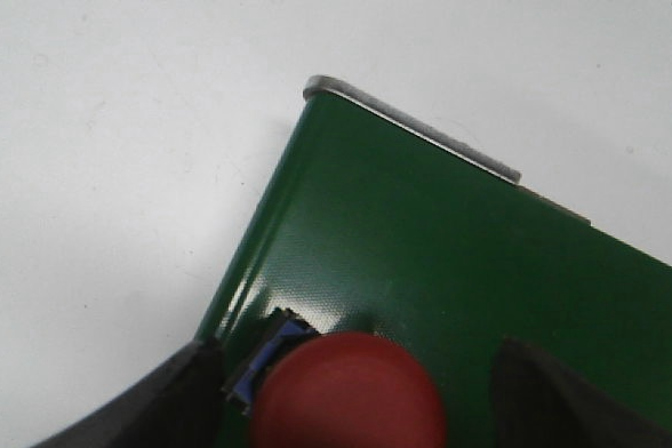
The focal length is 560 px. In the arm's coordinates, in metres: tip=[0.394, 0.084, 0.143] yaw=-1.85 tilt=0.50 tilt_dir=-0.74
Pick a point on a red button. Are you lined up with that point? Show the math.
Red button: pixel (348, 425)
Where the gripper would land: (357, 411)
Offset right in the image ≈ -0.002 m
Offset up in the image ≈ -0.003 m
Image right, in the arm's axes = (cos(yaw), sin(yaw)) = (cos(-1.85), sin(-1.85)) = (-0.276, -0.961)
Image up, in the arm's axes = (-sin(yaw), cos(yaw)) = (0.961, -0.276)
Move = offset right × image right + offset up × image up = -0.002 × (-0.276, -0.961) + (-0.003) × (0.961, -0.276) = (-0.002, 0.003) m
Target = tip + move = (0.394, 0.084) + (-0.002, 0.003) = (0.392, 0.087) m
Distance to move = √((-0.002)² + 0.003²) = 0.004 m
Lined up (within 0.02 m)? 0.004 < 0.02, so yes
